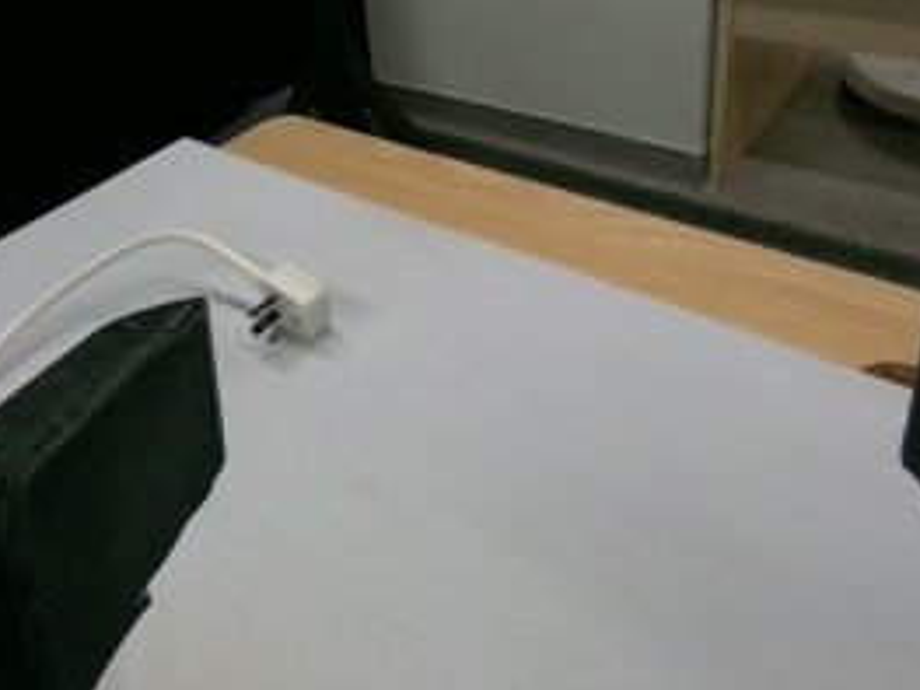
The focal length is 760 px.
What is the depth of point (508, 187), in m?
0.54
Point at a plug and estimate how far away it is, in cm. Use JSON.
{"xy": [292, 309], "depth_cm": 39.1}
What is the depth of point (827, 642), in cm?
25.7
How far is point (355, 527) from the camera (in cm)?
31.4
